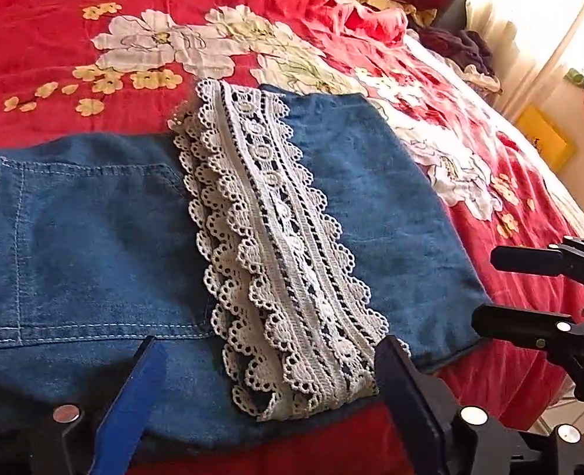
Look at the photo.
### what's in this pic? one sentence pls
A folded blue denim garment with a strip of cream lace across it lies on a red floral cloth, with dark gripper parts at the edges of the frame.

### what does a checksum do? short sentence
It helps detect whether data was changed or corrupted in storage or transfer.

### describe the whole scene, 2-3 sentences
Blue denim clothing is laid out on a red cloth printed with cream and yellow flowers, and scalloped cream lace trim runs across the denim. Dark gripper parts with round metal fasteners come in from the bottom and right edges. Pale curtain-like fabric and a yellow object are visible at the upper right.

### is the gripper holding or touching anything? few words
Doesn't look to be holding anything.

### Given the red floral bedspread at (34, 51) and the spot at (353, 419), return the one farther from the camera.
red floral bedspread at (34, 51)

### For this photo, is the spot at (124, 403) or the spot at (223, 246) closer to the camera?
spot at (124, 403)

